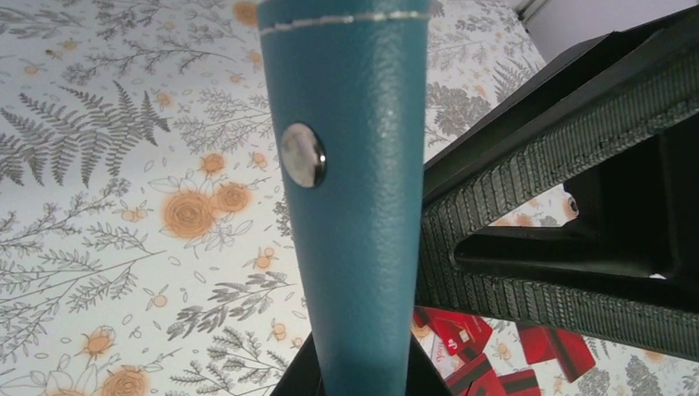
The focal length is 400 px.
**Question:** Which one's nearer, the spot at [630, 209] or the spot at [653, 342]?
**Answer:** spot at [653, 342]

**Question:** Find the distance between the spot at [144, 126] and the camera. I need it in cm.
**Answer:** 37.3

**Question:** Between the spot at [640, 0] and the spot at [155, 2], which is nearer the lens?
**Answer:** spot at [155, 2]

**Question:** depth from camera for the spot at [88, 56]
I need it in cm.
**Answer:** 37.9

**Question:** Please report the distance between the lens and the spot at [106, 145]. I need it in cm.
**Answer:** 35.3

